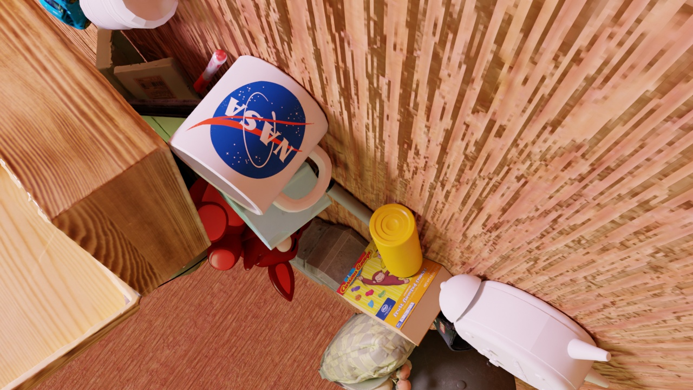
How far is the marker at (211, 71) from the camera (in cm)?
46.5
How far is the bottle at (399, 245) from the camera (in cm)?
51.9
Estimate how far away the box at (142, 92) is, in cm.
61.2
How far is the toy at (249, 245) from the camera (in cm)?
67.3
